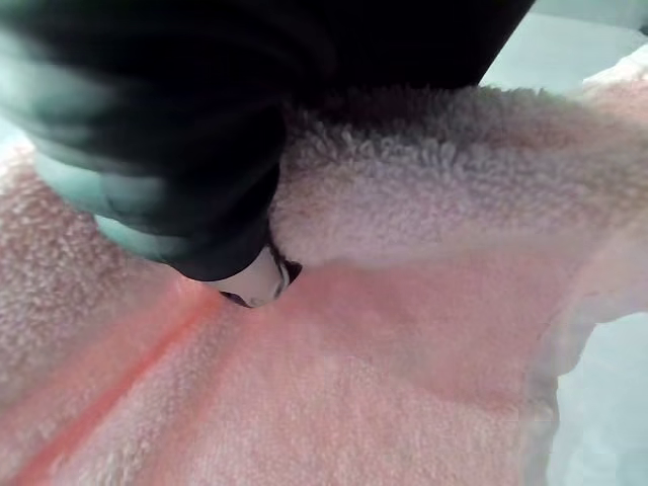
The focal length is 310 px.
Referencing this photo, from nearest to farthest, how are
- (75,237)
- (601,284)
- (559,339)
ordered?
(75,237)
(601,284)
(559,339)

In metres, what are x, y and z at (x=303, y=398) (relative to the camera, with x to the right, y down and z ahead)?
(-0.005, 0.058, 0.124)

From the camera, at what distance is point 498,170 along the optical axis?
0.088 metres

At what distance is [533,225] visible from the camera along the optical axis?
9.6 centimetres

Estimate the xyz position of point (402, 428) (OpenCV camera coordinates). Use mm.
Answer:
(35, 69, 121)

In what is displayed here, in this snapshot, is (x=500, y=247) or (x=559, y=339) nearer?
(x=500, y=247)

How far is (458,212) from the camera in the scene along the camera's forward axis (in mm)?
93

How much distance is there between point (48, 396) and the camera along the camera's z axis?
0.105 meters

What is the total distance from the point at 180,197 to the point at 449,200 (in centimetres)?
7.4

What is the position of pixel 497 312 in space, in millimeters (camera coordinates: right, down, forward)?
(74, 23, 124)

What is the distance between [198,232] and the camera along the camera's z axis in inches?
2.43

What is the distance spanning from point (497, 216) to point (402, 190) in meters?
0.032

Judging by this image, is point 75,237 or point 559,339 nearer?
point 75,237

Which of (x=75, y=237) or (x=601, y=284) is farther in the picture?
(x=601, y=284)

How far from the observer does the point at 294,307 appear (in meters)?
0.129

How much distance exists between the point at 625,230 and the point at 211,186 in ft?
0.401

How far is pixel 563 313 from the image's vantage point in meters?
0.123

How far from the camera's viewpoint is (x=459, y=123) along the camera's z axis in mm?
84

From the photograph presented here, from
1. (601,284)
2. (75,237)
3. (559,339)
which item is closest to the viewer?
(75,237)

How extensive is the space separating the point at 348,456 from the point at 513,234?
10.3cm

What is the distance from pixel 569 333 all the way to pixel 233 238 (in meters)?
0.168

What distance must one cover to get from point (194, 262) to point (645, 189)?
0.412 feet

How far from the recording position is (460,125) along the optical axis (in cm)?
8.4
